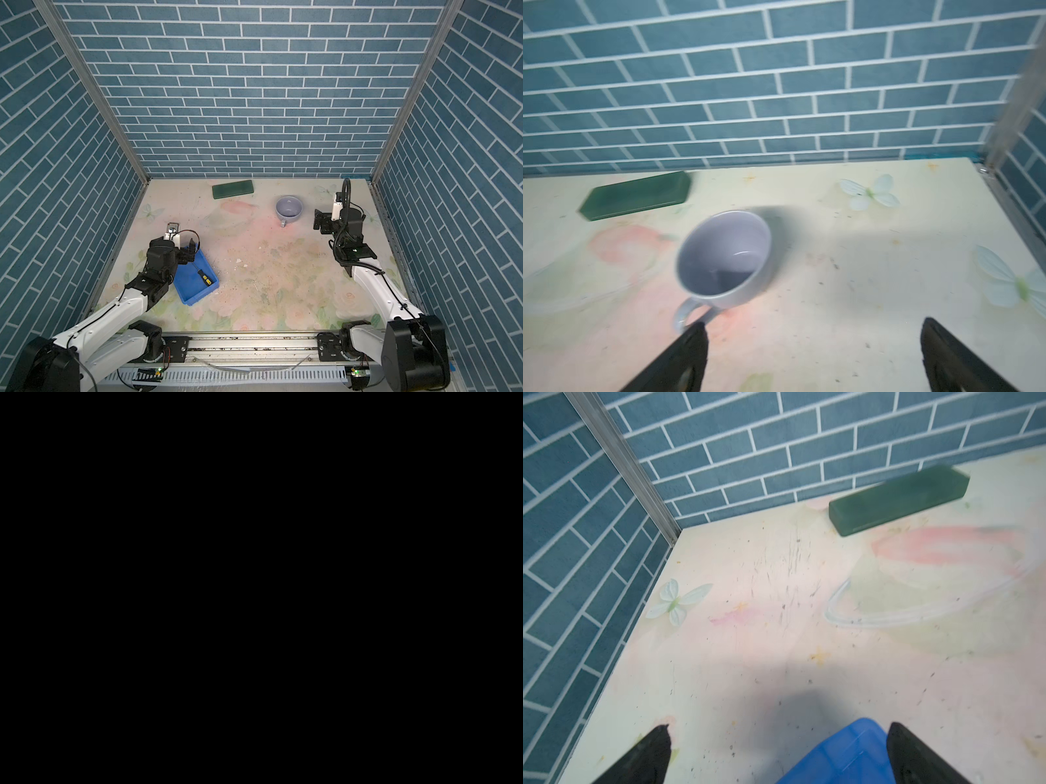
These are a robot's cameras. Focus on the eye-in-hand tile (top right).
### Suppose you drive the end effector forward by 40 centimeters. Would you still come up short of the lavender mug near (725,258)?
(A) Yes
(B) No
(B) No

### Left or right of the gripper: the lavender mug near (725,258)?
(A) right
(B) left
(B) left

